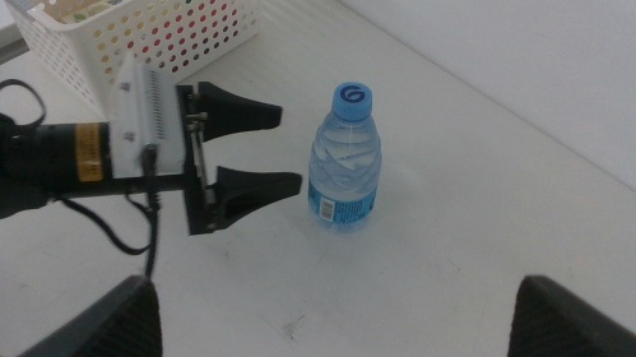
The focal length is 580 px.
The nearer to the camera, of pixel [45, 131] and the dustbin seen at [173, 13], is pixel [45, 131].
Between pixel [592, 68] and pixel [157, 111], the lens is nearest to pixel [157, 111].
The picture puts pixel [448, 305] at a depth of 0.534 meters.
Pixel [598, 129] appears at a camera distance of 0.623 meters.
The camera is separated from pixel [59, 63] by 0.607 meters.
